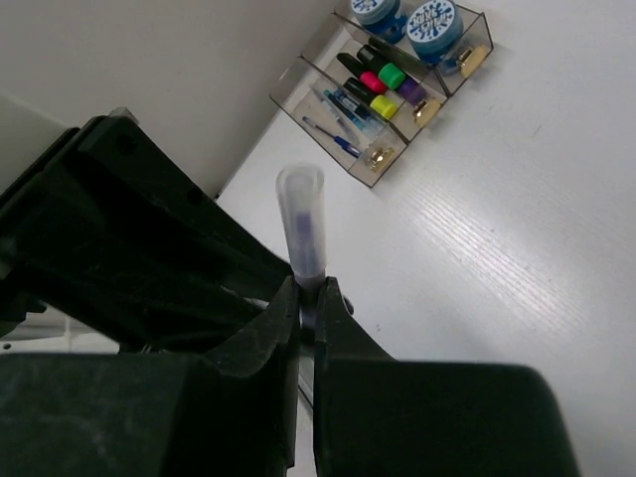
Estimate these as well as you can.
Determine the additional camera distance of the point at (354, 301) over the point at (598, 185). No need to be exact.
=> About 5 inches further away.
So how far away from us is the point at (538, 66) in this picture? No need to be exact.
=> Around 18 inches.
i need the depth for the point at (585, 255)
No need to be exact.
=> The camera is 15 inches from the point at (585, 255).
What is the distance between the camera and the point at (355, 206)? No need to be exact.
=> Somewhere near 22 inches.
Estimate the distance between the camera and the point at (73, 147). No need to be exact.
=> I'd say 6 inches.
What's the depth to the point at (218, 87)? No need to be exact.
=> Maybe 25 inches.
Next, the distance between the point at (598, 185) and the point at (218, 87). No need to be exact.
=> They're about 22 inches apart.
